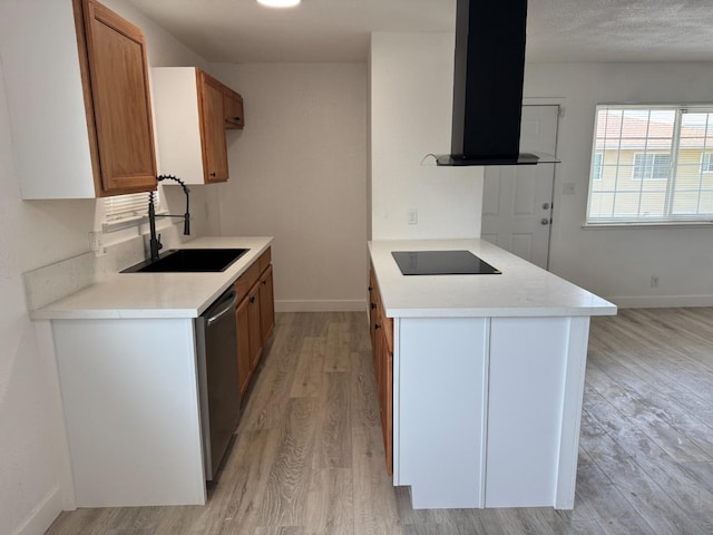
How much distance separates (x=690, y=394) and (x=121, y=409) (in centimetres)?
330

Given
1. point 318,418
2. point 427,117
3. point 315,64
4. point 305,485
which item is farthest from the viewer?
point 315,64

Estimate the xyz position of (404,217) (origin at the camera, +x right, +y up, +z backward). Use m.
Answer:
(0.37, 0.37, -3.63)

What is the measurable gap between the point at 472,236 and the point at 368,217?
1.01 m

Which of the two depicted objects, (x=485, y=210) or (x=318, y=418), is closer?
(x=318, y=418)

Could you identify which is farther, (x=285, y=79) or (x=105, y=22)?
(x=285, y=79)

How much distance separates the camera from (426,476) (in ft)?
6.75

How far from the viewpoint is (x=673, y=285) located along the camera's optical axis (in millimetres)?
4926

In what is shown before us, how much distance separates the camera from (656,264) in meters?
4.88

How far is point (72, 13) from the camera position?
69.1 inches

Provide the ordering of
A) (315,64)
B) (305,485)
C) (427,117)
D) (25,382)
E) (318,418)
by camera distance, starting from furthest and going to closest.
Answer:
(315,64)
(427,117)
(318,418)
(305,485)
(25,382)

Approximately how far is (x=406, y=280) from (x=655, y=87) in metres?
3.83

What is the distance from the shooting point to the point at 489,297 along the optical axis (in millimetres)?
2023

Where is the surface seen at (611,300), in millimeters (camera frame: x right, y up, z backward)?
(2624, -339, -4969)

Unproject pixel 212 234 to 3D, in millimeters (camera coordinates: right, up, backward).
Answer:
(-1322, 301, -4418)

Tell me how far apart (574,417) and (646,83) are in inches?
154

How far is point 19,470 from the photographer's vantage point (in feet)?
6.03

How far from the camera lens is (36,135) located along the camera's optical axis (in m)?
1.84

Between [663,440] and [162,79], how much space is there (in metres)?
3.56

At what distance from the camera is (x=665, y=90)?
4.55 metres

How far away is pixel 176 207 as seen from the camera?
3469 mm

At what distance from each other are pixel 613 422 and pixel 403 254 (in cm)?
154

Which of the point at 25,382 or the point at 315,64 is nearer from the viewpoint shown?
the point at 25,382
